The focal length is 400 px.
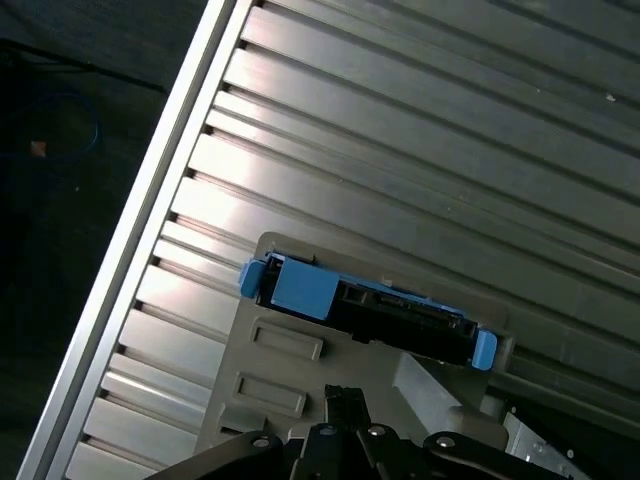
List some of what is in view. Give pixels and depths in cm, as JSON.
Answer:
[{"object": "blue bracket", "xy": [301, 290], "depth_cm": 17.4}]

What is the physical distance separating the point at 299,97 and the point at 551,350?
0.304 metres

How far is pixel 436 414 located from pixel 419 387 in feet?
0.166

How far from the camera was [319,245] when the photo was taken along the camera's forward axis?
0.332 m

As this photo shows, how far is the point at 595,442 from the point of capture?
0.278 metres

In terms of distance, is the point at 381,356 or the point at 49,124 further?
the point at 49,124

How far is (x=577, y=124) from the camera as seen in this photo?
338 millimetres

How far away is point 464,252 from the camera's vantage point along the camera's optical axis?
335 mm

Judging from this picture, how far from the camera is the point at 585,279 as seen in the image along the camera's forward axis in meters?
0.338

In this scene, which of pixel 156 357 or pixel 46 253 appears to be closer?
pixel 156 357

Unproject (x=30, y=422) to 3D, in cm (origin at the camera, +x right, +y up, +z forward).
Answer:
(-85.1, -52.0, 114.7)

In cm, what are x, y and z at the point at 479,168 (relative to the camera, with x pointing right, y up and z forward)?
(13.6, 6.5, 33.7)

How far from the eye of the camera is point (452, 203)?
13.22 inches

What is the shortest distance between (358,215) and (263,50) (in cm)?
16.2

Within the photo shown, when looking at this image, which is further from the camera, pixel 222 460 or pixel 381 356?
pixel 381 356

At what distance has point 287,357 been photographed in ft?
1.058

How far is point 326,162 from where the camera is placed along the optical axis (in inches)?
13.16

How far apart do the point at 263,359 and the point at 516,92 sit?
0.311 m
